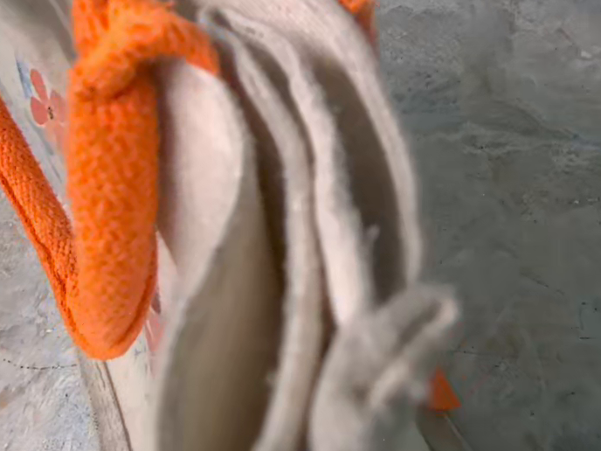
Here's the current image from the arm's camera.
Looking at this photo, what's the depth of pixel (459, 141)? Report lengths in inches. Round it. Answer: The depth is 14 in.
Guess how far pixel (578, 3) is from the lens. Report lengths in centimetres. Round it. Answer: That's 41 cm.
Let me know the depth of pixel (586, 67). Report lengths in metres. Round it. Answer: It's 0.38 m away.
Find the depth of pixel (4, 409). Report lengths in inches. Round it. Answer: Roughly 13 in from the viewpoint.
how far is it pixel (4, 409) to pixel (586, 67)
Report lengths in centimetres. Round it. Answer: Roughly 40 cm in a straight line.
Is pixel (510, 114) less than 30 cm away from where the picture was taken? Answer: Nope
